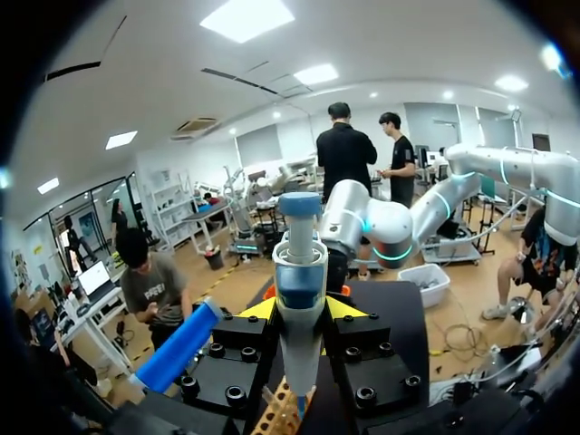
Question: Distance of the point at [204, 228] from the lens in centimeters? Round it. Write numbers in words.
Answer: three hundred centimetres

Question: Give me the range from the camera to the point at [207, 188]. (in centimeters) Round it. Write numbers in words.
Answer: two hundred sixty-two centimetres

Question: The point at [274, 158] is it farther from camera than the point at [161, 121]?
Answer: yes

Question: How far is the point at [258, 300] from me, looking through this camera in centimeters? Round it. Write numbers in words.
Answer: seventy-seven centimetres

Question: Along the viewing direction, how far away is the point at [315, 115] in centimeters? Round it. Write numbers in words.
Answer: four hundred sixty-nine centimetres

